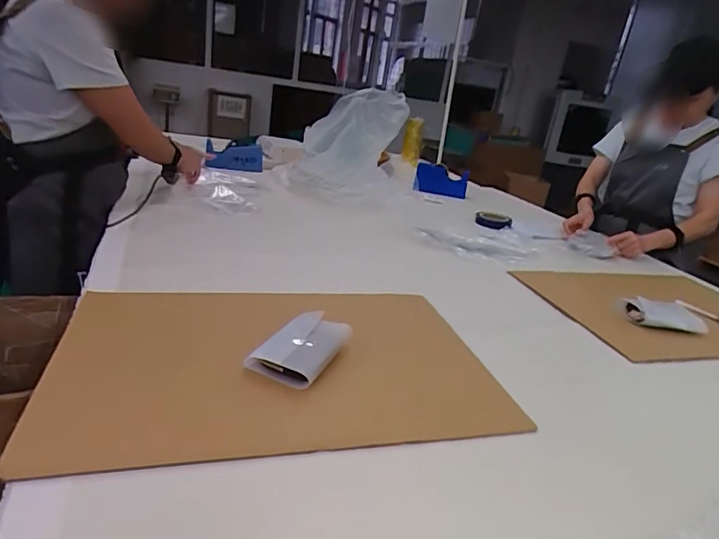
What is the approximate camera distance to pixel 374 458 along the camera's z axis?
516 millimetres

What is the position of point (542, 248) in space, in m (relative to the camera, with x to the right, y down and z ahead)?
(0.492, -0.057, 1.297)

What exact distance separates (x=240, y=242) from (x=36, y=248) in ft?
1.445

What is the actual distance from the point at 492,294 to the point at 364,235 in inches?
16.48

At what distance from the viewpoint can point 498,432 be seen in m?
0.582

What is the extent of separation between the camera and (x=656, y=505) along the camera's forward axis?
0.508 metres

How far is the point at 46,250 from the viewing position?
1.029 metres

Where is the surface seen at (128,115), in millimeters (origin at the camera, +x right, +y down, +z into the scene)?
(-474, -317, 989)

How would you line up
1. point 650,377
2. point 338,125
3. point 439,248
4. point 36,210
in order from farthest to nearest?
point 338,125
point 439,248
point 36,210
point 650,377

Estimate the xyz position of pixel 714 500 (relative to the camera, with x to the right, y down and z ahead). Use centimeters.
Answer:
(38.2, 24.9, 51.9)

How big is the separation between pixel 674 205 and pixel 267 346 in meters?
1.266

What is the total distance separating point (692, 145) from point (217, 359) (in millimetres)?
1378

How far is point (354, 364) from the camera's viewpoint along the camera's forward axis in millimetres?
697

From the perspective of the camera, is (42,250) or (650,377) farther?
(42,250)

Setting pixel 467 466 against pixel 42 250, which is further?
pixel 42 250

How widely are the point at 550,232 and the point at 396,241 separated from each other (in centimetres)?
48.6

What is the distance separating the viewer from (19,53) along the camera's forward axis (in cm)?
87.9

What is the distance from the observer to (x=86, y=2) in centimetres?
168.6

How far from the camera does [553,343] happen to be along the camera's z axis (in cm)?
81.7

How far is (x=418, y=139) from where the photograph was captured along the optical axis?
238.5 cm

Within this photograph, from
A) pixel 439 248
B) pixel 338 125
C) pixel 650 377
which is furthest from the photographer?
pixel 338 125

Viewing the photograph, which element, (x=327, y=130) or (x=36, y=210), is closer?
(x=36, y=210)

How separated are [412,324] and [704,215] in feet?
3.700
